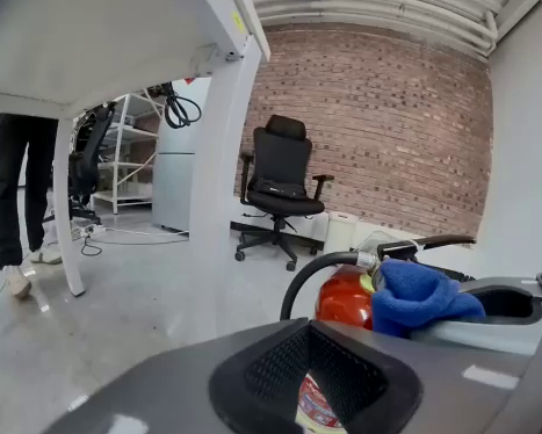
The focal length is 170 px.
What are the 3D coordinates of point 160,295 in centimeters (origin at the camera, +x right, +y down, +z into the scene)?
(-49.8, 32.8, 69.1)

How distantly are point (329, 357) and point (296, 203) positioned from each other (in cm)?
103.8

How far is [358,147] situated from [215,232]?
1592mm

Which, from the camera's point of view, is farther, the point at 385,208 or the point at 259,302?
the point at 385,208

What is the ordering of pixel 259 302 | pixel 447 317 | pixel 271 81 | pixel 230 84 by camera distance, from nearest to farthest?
pixel 447 317, pixel 230 84, pixel 259 302, pixel 271 81

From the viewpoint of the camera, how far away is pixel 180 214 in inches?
58.18

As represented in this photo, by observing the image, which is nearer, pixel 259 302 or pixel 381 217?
pixel 259 302

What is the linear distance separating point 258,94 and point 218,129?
191.5 centimetres

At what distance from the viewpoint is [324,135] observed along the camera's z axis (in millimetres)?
1539

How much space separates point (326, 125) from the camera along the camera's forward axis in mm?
1521

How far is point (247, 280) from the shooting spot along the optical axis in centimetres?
92.9

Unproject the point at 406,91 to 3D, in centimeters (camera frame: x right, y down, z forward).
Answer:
(120.8, -125.5, 117.9)

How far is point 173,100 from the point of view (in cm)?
39.2

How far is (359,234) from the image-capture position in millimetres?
1491

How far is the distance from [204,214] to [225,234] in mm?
56

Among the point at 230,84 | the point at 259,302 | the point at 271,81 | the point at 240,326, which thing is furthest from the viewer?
the point at 271,81

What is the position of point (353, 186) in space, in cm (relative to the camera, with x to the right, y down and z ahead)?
(74.3, -29.7, 148.7)

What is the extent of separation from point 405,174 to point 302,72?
57.26 inches

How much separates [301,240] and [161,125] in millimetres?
1676

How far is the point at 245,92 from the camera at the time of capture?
26.0 cm

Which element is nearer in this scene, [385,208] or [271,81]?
[385,208]

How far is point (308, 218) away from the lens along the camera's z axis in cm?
159.4

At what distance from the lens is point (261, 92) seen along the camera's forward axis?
5.662 ft
